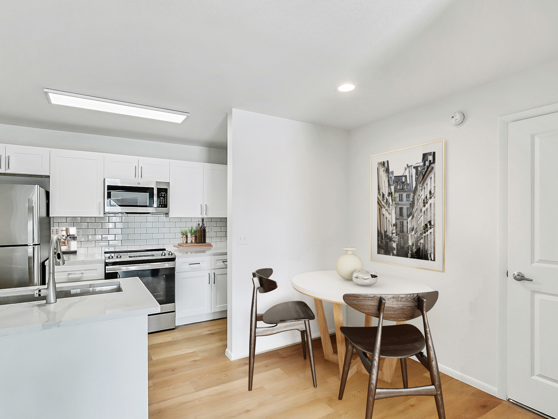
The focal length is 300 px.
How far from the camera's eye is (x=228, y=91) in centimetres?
251

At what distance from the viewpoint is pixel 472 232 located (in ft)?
8.24

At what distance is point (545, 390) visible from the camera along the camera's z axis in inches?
83.2

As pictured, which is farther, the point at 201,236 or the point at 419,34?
the point at 201,236

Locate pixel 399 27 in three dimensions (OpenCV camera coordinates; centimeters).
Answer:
(67, -101, 170)

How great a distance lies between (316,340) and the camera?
335 cm

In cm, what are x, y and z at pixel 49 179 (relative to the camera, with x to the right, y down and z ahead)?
(-267, -34, 338)

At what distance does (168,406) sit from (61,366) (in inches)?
41.6

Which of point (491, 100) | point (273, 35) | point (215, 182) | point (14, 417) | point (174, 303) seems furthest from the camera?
point (215, 182)

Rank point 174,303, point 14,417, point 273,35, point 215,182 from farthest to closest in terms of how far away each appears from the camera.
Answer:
point 215,182 > point 174,303 > point 273,35 > point 14,417

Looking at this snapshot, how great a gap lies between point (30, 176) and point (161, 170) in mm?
1451

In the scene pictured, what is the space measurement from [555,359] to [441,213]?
4.04 feet

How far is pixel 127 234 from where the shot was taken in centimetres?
402

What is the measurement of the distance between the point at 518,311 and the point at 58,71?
12.4 feet

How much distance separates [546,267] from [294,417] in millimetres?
2024

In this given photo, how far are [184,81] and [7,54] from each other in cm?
111

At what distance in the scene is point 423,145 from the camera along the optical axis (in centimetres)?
287

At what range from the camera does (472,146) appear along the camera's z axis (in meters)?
2.51

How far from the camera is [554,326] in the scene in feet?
6.88

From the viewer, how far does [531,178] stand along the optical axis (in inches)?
87.2

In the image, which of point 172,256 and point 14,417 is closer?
point 14,417

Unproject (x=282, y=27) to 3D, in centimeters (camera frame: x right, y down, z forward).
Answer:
(2, -102, 169)

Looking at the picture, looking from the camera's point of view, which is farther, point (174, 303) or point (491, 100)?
point (174, 303)
